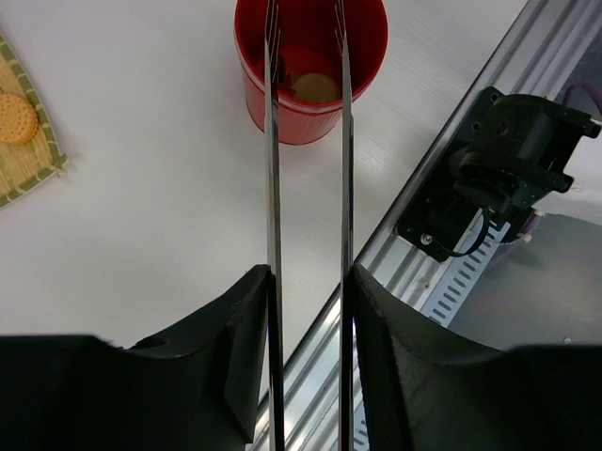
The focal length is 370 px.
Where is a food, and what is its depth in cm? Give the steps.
Position in the image: (17, 113)
Edge pixels: (19, 96), (19, 144)
Size in the image = 144 - 96 = 48 px
True size: about 4.5 cm
Depth = focal length * true size / size in the image = 370 * 4.5 / 48 = 34.7 cm
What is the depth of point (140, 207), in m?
0.384
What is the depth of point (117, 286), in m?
0.385
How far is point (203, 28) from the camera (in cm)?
38.3
